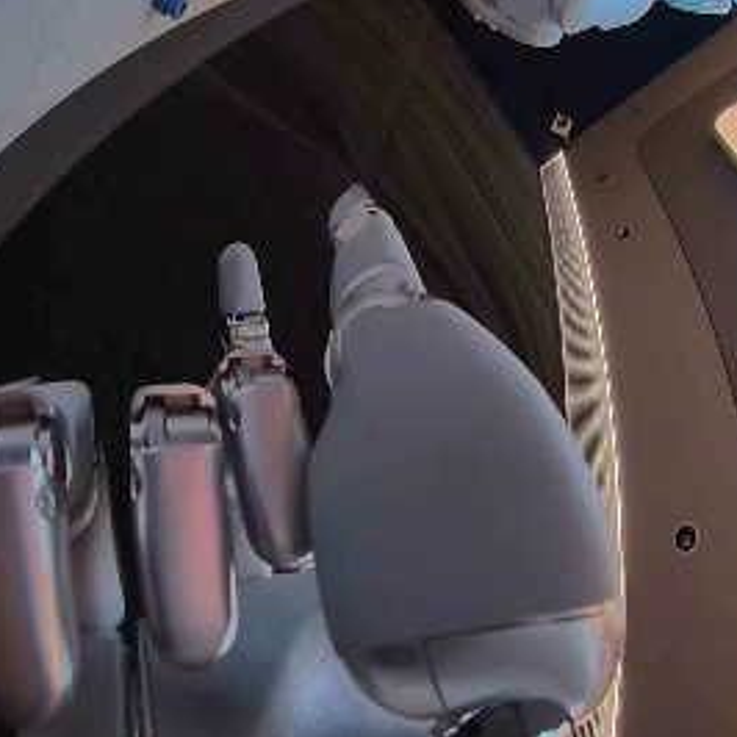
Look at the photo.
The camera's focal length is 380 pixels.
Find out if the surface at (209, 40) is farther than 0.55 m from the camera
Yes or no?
no
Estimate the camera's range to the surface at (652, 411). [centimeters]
129.0 cm
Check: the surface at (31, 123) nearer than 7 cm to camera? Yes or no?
no
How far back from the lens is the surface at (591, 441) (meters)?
1.442 m
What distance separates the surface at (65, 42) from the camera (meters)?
0.138 m
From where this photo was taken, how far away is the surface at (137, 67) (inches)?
9.7 in
